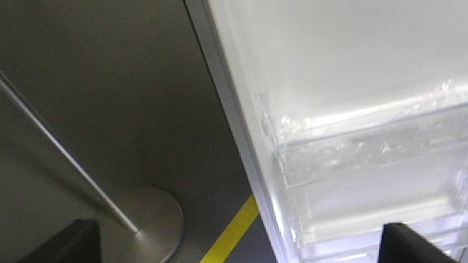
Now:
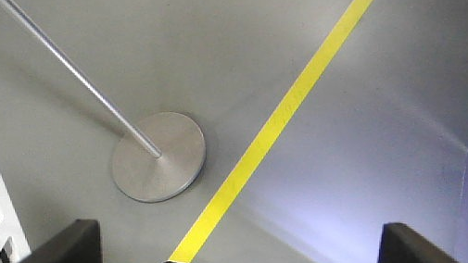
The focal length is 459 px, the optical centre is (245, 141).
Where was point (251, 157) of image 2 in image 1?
[229, 237]
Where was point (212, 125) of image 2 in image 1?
[192, 202]
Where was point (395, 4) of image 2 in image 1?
hidden
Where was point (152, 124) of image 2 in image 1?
[132, 199]
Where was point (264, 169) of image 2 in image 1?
[241, 249]
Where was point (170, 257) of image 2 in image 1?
out of view
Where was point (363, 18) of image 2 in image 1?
hidden
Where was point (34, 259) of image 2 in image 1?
on the gripper
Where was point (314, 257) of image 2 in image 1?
out of view
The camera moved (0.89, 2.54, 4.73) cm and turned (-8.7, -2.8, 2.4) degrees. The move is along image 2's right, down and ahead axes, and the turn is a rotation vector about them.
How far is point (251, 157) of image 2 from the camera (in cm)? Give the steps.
Match in image 1: (229, 237)
Lens distortion: small
With the camera's turn undone = (229, 237) rotated by (8.7, 2.8, -2.4) degrees = (254, 166)
Disparity in y = 166 − 157 = 9 px, too small to triangulate
Depth ≈ 121.9 cm
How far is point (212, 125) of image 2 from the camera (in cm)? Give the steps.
Match in image 1: (192, 202)
Lens distortion: small
With the camera's turn undone = (192, 202) rotated by (8.7, 2.8, -2.4) degrees = (216, 134)
Disparity in y = 134 − 125 = 9 px, too small to triangulate
Depth ≈ 130.5 cm
